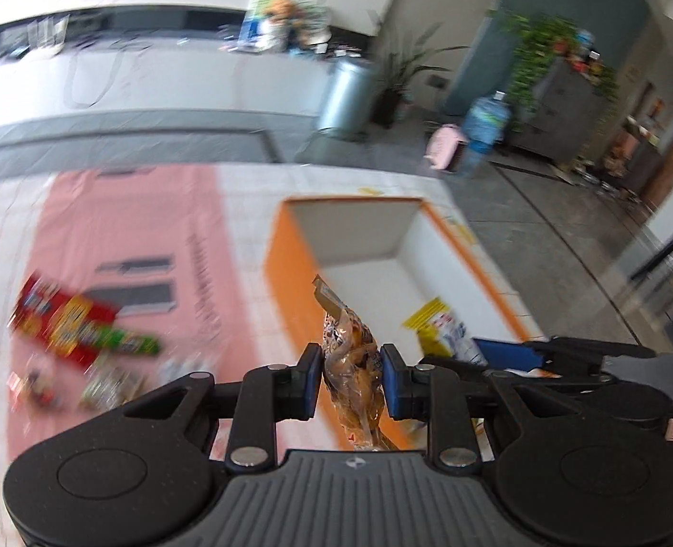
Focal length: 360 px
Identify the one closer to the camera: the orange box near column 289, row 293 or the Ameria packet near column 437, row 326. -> Looking at the orange box near column 289, row 293 and the Ameria packet near column 437, row 326, what sits nearer the lens is the Ameria packet.
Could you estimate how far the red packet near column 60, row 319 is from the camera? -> Measured from the camera, the red packet near column 60, row 319 is 291 mm away.
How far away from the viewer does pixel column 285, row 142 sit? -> The estimated depth of pixel column 285, row 142 from the camera is 1567 mm.
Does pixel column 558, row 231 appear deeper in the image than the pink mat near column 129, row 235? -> Yep
